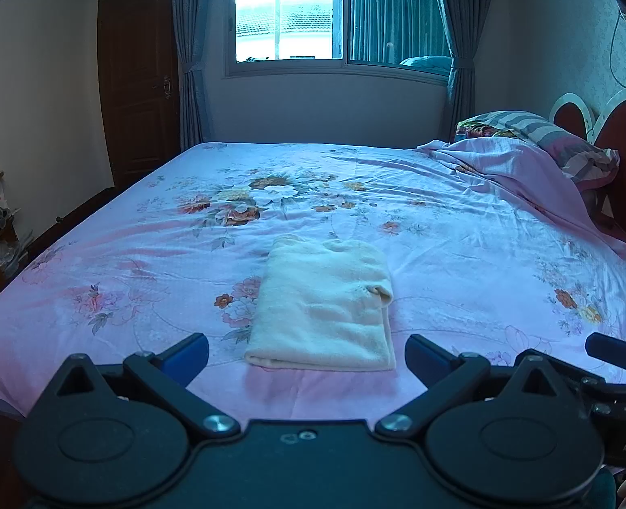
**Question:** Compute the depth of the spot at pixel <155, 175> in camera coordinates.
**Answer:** Roughly 102.8 centimeters from the viewpoint.

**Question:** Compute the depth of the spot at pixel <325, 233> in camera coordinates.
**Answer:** Roughly 64.3 centimeters from the viewpoint.

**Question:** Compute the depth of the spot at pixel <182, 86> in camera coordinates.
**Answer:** Roughly 179.9 centimeters from the viewpoint.

